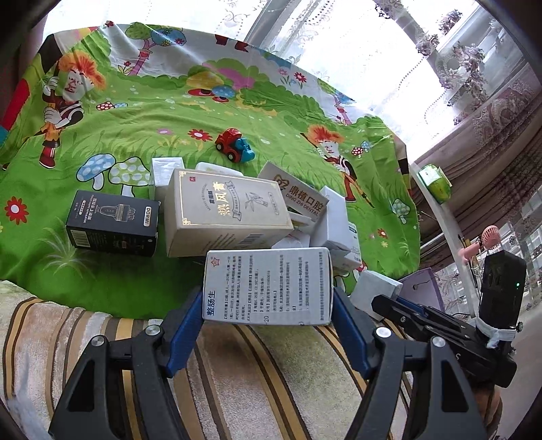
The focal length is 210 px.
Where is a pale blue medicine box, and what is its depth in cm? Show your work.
Pixel: (267, 288)
Opposite edges: (267, 249), (267, 325)
Size in the image = 325 - 249 = 76 px
Real size ≈ 3.8 cm
Distance from the camera = focal length × real size / size in the image = 210 × 3.8 / 76 = 10.5 cm
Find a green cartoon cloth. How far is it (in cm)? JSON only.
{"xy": [135, 112], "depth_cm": 25.4}
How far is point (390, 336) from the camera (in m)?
0.065
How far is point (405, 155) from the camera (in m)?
0.463
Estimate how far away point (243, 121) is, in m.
0.377
